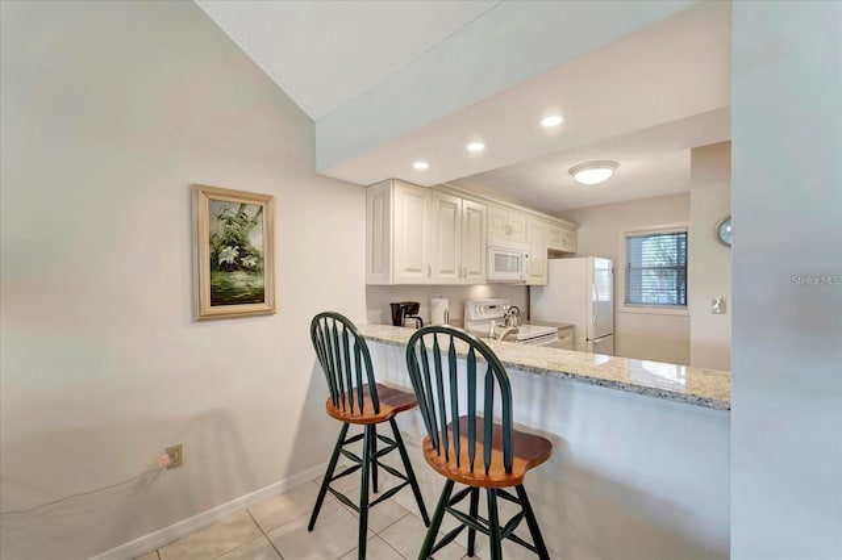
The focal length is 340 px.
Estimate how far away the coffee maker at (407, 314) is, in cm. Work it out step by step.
Edges: (391, 319), (422, 319)
Real size ≈ 26.5 cm
Size in the image = 422 - 391 = 31 px
Depth = focal length × real size / size in the image = 340 × 26.5 / 31 = 290.6 cm
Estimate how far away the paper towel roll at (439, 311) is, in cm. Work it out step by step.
Edges: (439, 297), (439, 324)
Real size ≈ 25.4 cm
Size in the image = 324 - 297 = 27 px
Depth = focal length × real size / size in the image = 340 × 25.4 / 27 = 319.9 cm
